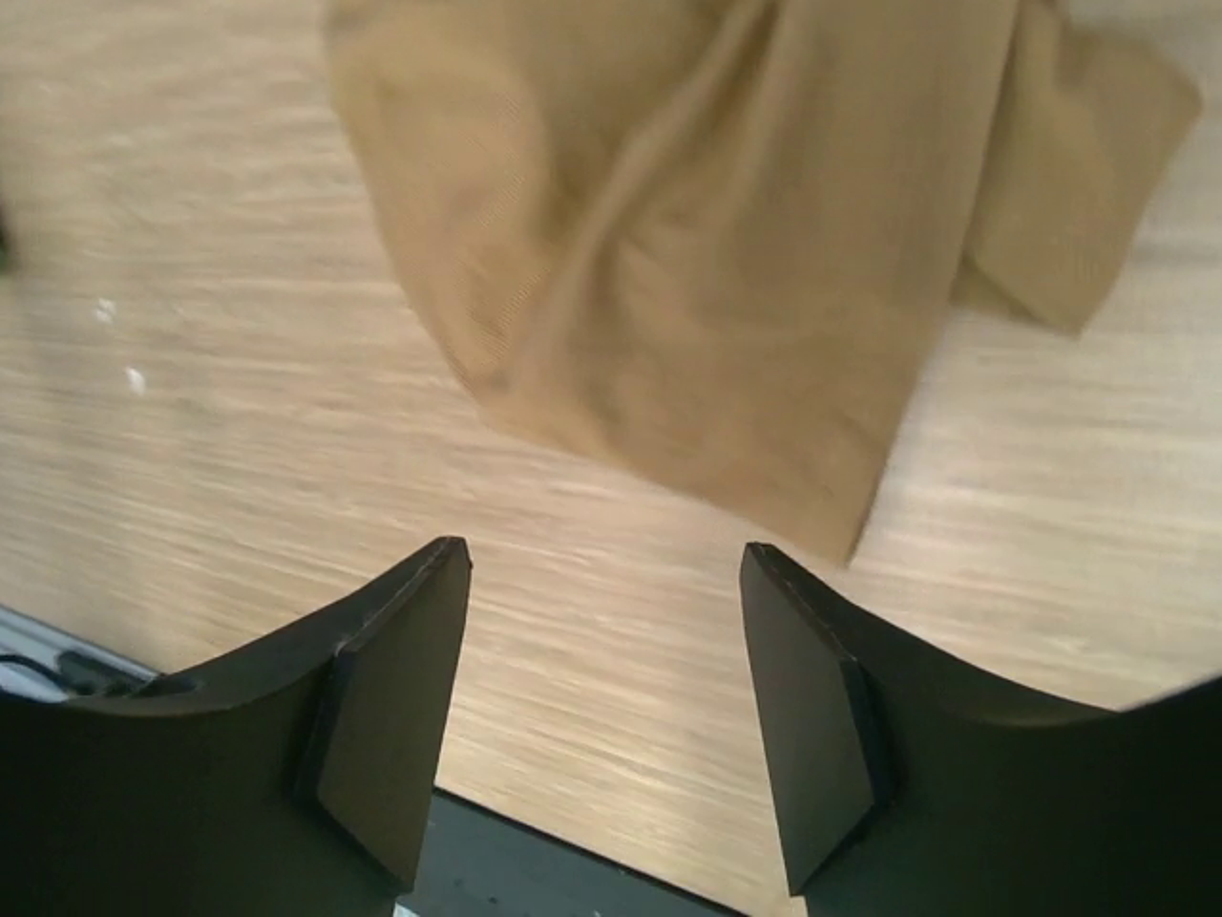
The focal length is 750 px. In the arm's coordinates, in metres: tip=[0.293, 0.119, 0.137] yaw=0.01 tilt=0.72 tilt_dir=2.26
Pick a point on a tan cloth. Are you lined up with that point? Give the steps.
Tan cloth: pixel (684, 228)
Going straight down, the gripper lands at: (784, 405)
Offset right in the image ≈ -0.036 m
Offset up in the image ≈ 0.056 m
Image right, in the arm's axes = (cos(yaw), sin(yaw)) = (cos(0.01), sin(0.01)) = (1.000, 0.010)
Image up, in the arm's axes = (-sin(yaw), cos(yaw)) = (-0.010, 1.000)
Move = offset right × image right + offset up × image up = -0.036 × (1.000, 0.010) + 0.056 × (-0.010, 1.000) = (-0.037, 0.056) m
New position = tip + move = (0.293, 0.119) + (-0.037, 0.056) = (0.256, 0.175) m
Distance to move = √((-0.037)² + 0.056²) = 0.067 m
Lined up (within 0.02 m)? 0.067 ≥ 0.02, so no
